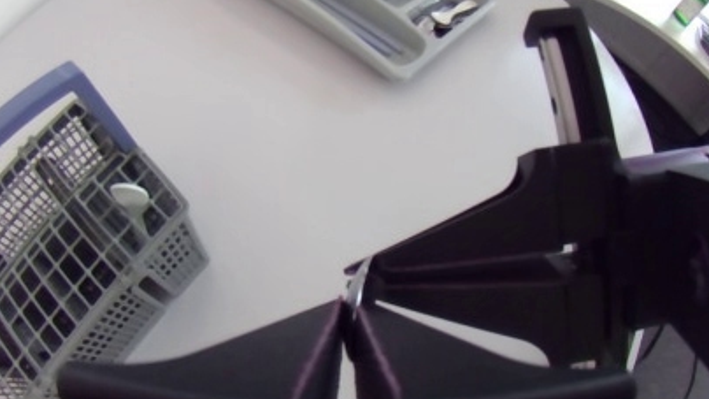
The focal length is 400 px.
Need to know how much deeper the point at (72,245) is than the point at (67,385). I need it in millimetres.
173 mm.

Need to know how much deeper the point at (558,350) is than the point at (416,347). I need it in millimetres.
43 mm.

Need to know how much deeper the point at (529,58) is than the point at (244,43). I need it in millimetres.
92 mm.

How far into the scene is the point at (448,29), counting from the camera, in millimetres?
505 mm.

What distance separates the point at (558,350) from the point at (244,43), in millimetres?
471 mm.

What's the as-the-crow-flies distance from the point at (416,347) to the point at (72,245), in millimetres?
241 mm.

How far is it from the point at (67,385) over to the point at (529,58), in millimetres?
645 mm.

